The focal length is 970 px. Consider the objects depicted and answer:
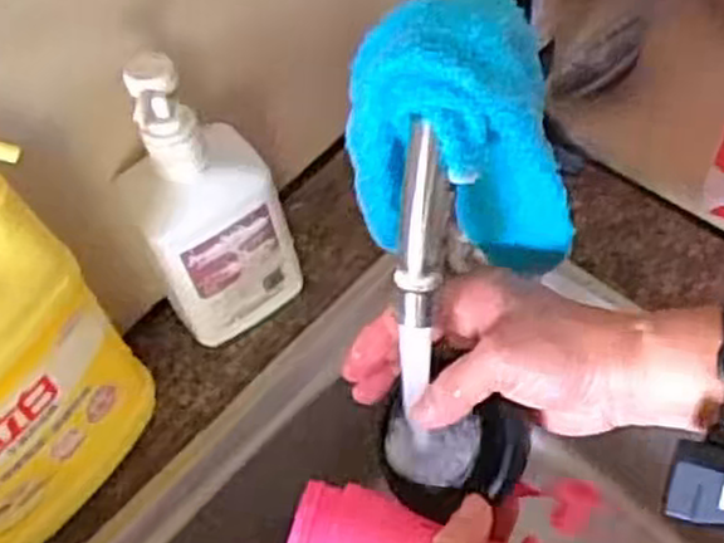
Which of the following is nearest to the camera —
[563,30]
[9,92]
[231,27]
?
[9,92]

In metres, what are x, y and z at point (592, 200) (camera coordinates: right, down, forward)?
(0.157, -0.047, 0.649)

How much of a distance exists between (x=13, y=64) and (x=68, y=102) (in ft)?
0.138

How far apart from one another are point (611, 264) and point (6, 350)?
14.46 inches

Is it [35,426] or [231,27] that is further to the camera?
[231,27]

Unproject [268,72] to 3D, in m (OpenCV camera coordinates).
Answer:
(-0.057, -0.123, 0.622)

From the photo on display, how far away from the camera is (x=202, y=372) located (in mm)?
611

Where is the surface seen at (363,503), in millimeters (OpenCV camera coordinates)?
(1, 100, 412)

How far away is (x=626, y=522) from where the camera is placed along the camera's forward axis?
696mm

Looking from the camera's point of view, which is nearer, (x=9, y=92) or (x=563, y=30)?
(x=9, y=92)

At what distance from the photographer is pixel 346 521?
40.9cm

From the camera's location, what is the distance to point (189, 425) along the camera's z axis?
1.944 ft

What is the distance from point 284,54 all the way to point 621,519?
0.407 metres

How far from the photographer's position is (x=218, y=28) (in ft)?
1.928

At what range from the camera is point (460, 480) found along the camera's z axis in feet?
1.381

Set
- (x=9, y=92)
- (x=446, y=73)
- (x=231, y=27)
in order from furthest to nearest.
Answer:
1. (x=231, y=27)
2. (x=9, y=92)
3. (x=446, y=73)

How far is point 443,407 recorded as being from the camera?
1.369ft

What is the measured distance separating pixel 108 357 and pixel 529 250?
9.00 inches

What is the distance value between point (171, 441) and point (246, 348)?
7.4 centimetres

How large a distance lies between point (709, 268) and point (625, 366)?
267mm

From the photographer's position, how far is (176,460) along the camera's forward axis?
0.585 m

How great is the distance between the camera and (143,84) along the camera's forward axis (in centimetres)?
47.8
